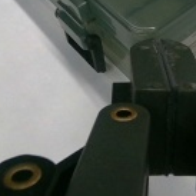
Input: Estimate the distance from the camera to the box wall at (169, 33). Give it in cm.
Output: 10.4 centimeters
Input: Which lies at a shorter distance from the camera: the spot at (10, 12) or the spot at (99, 170)?
Output: the spot at (99, 170)
Input: Estimate how far from the lens the spot at (77, 186) is. Give it in cm.
Output: 5.6 centimeters
